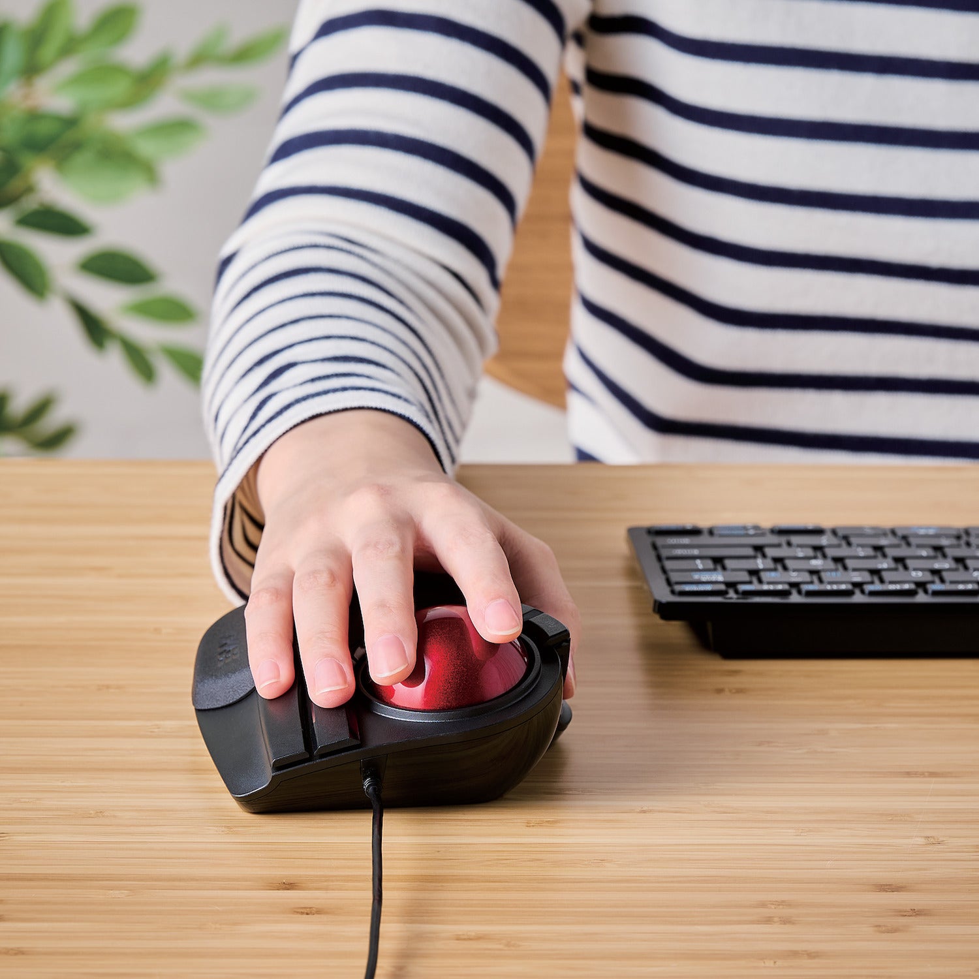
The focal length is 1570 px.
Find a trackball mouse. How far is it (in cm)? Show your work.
Location: (393, 724)
Endpoints: (205, 739), (566, 704)
Apparent size = sqrt((566 - 205)**2 + (739 - 704)**2) = 363 px
Physical size ~ 9.8 cm
Depth = focal length * physical size / apparent size = 1570 * 9.8 / 363 = 42.4 cm
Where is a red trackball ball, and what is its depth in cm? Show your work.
Location: (455, 664)
Endpoints: (373, 685), (522, 648)
Apparent size = sqrt((522 - 373)**2 + (685 - 648)**2) = 154 px
Physical size ~ 4.2 cm
Depth = focal length * physical size / apparent size = 1570 * 4.2 / 154 = 42.8 cm
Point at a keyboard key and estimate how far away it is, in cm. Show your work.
Location: (706, 552)
Endpoints: (660, 552), (754, 551)
Apparent size = sqrt((754 - 660)**2 + (552 - 551)**2) = 94 px
Physical size ~ 3.2 cm
Depth = focal length * physical size / apparent size = 1570 * 3.2 / 94 = 53.4 cm
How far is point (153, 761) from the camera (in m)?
0.443
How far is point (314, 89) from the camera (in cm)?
68.5
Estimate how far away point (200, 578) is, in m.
0.549
